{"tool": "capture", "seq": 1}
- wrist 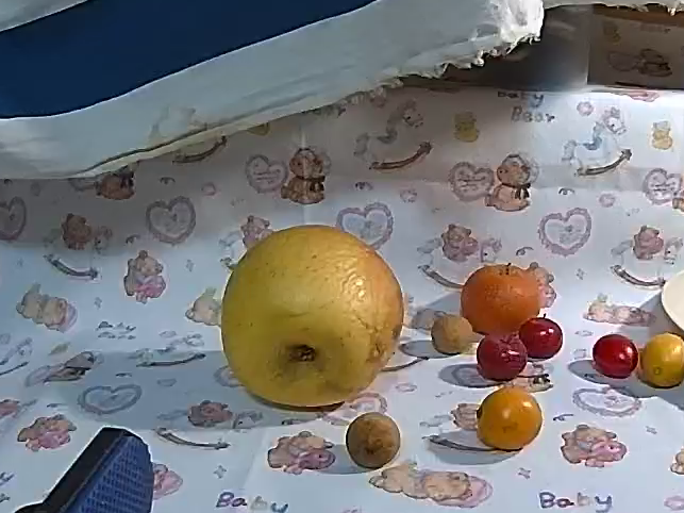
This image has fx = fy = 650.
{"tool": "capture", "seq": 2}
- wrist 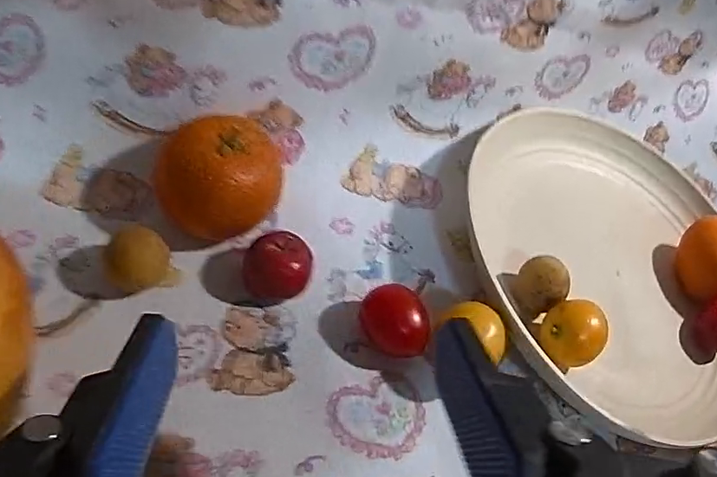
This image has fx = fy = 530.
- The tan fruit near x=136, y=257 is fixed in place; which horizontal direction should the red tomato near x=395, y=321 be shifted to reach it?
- Left.
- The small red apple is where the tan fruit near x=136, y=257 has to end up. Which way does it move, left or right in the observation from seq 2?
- Right.
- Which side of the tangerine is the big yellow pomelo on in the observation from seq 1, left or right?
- Left.
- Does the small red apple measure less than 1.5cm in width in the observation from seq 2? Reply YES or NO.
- NO.
